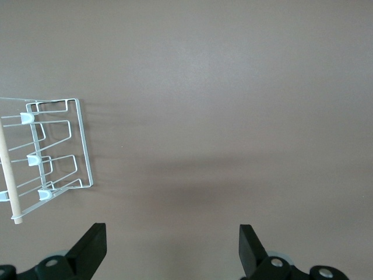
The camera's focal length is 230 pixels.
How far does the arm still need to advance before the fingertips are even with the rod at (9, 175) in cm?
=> Projected onto the approach axis, the distance from the fingertips to the rod at (9, 175) comes to 25.1 cm.
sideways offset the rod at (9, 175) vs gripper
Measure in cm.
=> The left/right gap between the gripper fingers and the rod at (9, 175) measures 32.4 cm left.
